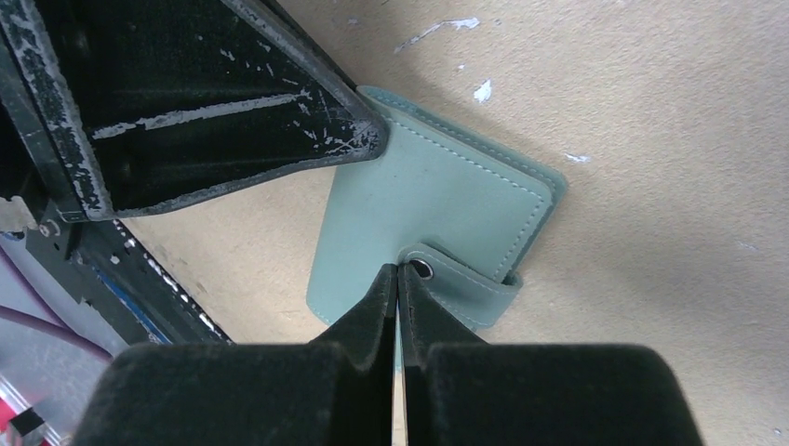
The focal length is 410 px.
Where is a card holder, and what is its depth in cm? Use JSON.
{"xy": [445, 204], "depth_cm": 13.8}
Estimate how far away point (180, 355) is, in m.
0.033
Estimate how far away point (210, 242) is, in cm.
23.4
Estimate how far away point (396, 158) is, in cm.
14.0
